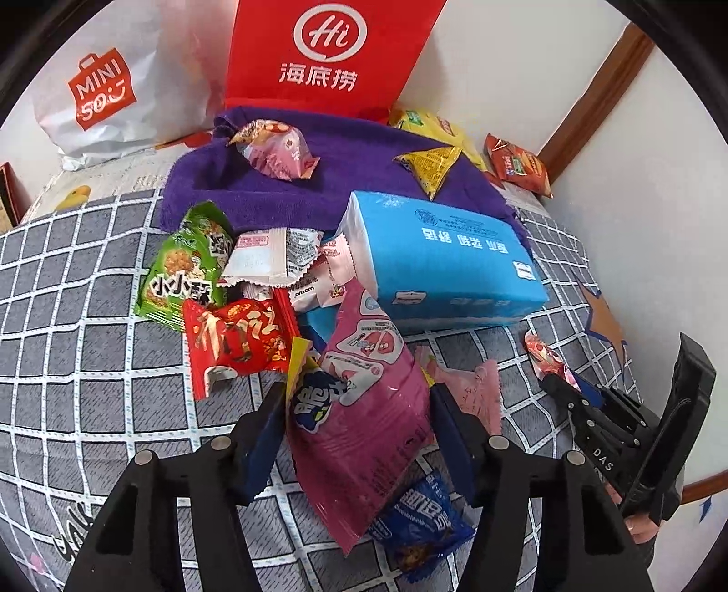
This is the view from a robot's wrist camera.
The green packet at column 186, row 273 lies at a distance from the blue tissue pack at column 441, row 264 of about 15.0 centimeters.
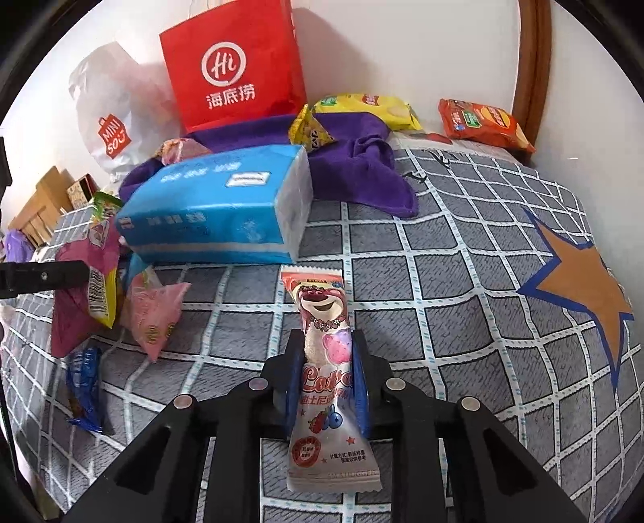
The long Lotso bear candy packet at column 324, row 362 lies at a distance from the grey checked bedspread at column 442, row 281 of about 9.5 centimeters.
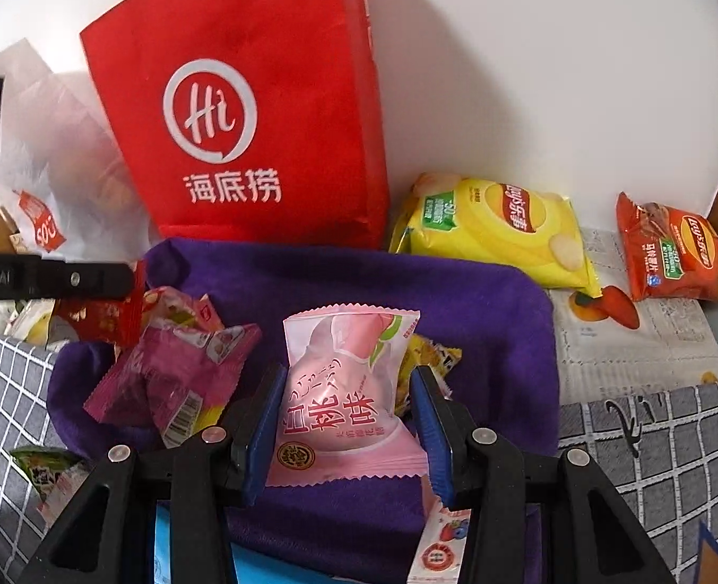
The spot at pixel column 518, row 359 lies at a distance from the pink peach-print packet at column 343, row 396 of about 13.3 centimeters.
